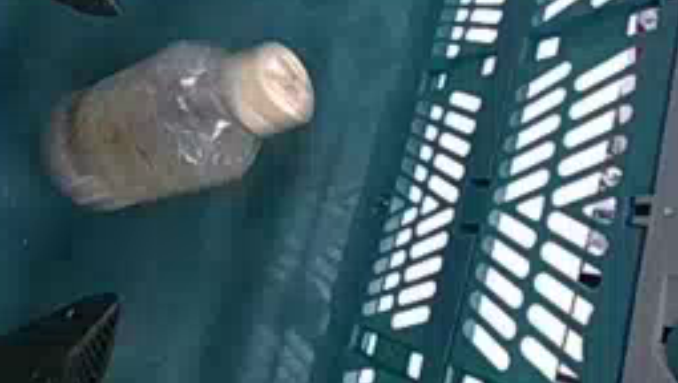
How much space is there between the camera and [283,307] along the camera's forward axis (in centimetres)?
36.7

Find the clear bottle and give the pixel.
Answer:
(160, 128)

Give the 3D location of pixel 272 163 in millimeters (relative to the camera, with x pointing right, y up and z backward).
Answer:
(-42, 18, -364)

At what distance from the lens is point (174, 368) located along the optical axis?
340 mm

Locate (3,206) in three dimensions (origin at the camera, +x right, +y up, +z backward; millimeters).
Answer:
(-174, -7, -302)

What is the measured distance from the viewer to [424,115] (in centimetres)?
37.7

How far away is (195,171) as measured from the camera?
0.244 m

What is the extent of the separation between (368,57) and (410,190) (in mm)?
99

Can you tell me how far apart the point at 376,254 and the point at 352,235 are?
22mm

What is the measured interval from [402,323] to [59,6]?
257 millimetres

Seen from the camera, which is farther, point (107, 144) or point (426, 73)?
point (426, 73)

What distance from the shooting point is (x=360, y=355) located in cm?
35.5

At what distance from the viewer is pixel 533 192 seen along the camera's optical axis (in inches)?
10.40

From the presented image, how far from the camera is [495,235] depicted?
0.916ft

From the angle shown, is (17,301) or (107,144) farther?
(17,301)

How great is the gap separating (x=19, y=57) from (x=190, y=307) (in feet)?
0.546

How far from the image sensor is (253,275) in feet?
1.176

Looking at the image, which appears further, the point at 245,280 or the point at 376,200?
the point at 376,200
